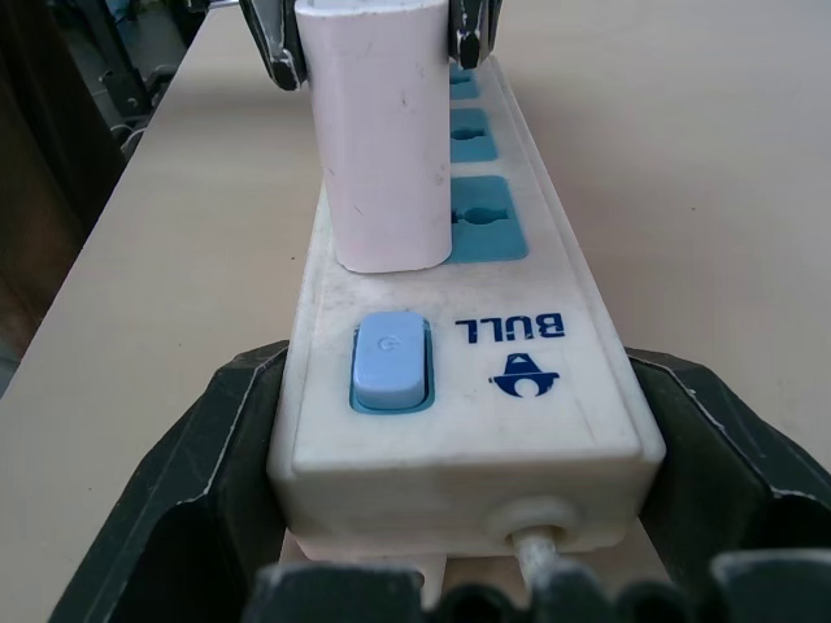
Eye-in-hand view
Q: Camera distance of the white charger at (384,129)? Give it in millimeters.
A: 80 mm
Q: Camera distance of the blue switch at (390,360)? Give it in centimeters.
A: 7.7 cm
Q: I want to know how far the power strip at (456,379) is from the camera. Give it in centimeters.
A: 7.9 cm
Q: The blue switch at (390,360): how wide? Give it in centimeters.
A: 1.1 cm
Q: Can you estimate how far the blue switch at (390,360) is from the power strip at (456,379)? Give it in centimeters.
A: 1.1 cm
